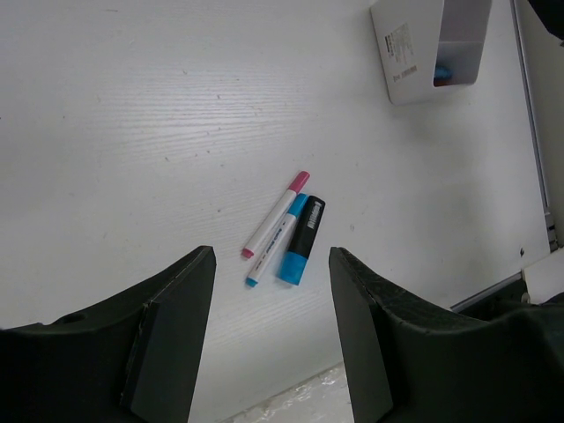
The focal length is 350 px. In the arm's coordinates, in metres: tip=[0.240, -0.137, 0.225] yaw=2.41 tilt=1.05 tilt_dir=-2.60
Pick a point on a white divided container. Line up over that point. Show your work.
White divided container: pixel (421, 34)
Spot straight below the gripper: (179, 251)
Error right in the picture ≈ 0.264 m
Error up in the picture ≈ 0.256 m
Picture right, in the arm's axes = (cos(yaw), sin(yaw)) = (cos(2.41), sin(2.41)) = (-0.744, 0.668)
Picture up, in the arm's axes = (-sin(yaw), cos(yaw)) = (-0.668, -0.744)
Move = error right × picture right + error up × picture up = 0.264 × (-0.744, 0.668) + 0.256 × (-0.668, -0.744) = (-0.367, -0.014) m
Target = tip + move = (0.240, -0.137) + (-0.367, -0.014) = (-0.127, -0.151) m
Distance to move = √((-0.367)² + (-0.014)²) = 0.367 m
Lined up already (within 0.02 m)? 0.367 ≥ 0.02, so no
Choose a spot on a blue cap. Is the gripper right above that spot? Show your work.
Blue cap: pixel (293, 268)
Spot straight below the gripper: (179, 251)
Error right in the picture ≈ 0.122 m
Error up in the picture ≈ -0.021 m
Picture right, in the arm's axes = (cos(yaw), sin(yaw)) = (cos(2.41), sin(2.41)) = (-0.744, 0.668)
Picture up, in the arm's axes = (-sin(yaw), cos(yaw)) = (-0.668, -0.744)
Move = error right × picture right + error up × picture up = 0.122 × (-0.744, 0.668) + (-0.021) × (-0.668, -0.744) = (-0.077, 0.097) m
Target = tip + move = (0.240, -0.137) + (-0.077, 0.097) = (0.163, -0.040) m
Distance to move = √((-0.077)² + 0.097²) = 0.124 m
Lined up (within 0.02 m)? 0.124 ≥ 0.02, so no
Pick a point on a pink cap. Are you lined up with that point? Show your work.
Pink cap: pixel (296, 185)
Spot straight below the gripper: (179, 251)
Error right in the picture ≈ 0.132 m
Error up in the picture ≈ 0.074 m
Picture right, in the arm's axes = (cos(yaw), sin(yaw)) = (cos(2.41), sin(2.41)) = (-0.744, 0.668)
Picture up, in the arm's axes = (-sin(yaw), cos(yaw)) = (-0.668, -0.744)
Move = error right × picture right + error up × picture up = 0.132 × (-0.744, 0.668) + 0.074 × (-0.668, -0.744) = (-0.148, 0.033) m
Target = tip + move = (0.240, -0.137) + (-0.148, 0.033) = (0.092, -0.104) m
Distance to move = √((-0.148)² + 0.033²) = 0.152 m
Lined up (within 0.02 m)? 0.152 ≥ 0.02, so no
